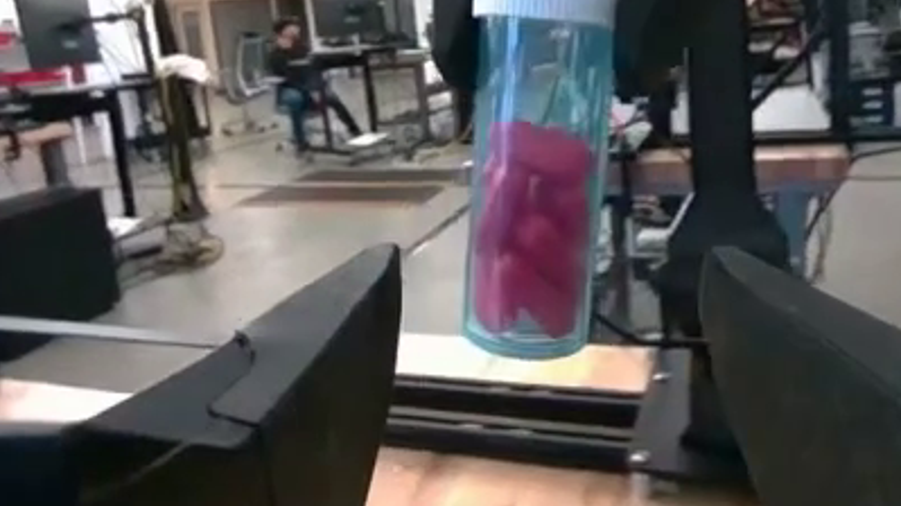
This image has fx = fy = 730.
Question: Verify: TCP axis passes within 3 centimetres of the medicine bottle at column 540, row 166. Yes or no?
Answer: Yes.

